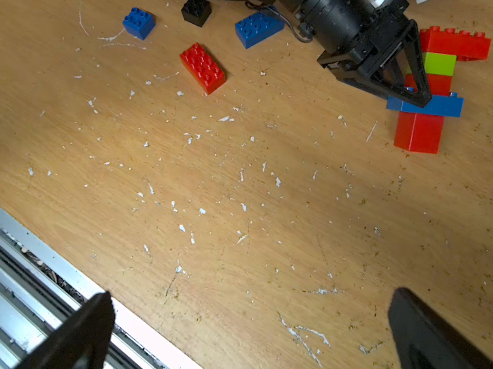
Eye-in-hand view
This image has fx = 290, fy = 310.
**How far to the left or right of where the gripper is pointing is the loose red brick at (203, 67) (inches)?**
left: 2.3

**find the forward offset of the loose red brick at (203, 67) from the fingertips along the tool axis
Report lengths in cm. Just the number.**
32.3

